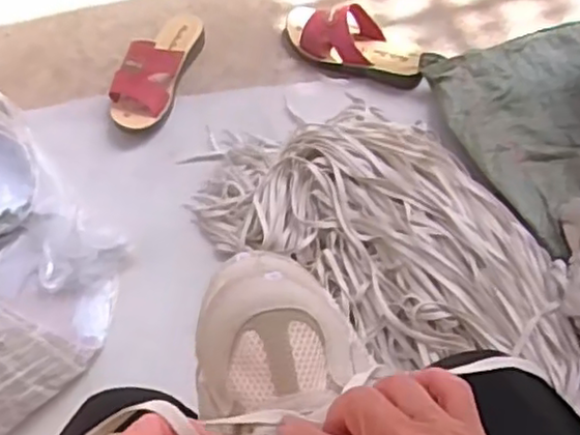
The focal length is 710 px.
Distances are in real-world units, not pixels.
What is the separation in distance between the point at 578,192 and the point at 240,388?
717 millimetres

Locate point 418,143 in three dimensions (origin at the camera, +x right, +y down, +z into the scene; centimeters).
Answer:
(16.7, -9.6, 92.1)

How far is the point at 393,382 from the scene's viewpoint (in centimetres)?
35.7

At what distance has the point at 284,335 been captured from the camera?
39.4cm

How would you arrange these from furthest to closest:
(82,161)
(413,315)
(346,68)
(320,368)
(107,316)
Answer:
(346,68) → (82,161) → (107,316) → (413,315) → (320,368)

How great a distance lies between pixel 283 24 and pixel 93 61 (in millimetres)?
315

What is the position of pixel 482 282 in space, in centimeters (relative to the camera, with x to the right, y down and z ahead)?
(22.1, 7.4, 81.6)

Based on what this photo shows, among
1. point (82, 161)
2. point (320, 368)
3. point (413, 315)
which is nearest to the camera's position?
point (320, 368)

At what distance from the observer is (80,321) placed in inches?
34.14

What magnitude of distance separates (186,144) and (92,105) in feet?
0.528

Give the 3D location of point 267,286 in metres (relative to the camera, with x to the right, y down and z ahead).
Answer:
(-0.013, 0.040, 0.408)

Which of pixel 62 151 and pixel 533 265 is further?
pixel 62 151

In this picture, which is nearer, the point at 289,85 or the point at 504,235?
the point at 504,235

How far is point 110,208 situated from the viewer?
3.284ft

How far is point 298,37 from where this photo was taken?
3.660 feet

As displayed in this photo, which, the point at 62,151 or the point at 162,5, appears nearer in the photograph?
the point at 62,151

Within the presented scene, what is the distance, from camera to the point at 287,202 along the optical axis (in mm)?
898

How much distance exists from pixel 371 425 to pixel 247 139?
29.25 inches

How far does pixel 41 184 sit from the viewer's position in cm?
86.6

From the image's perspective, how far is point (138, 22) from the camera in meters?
1.221

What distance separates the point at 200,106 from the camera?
1.072m

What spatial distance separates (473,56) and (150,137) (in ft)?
1.606

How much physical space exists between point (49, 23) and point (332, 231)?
2.090 feet
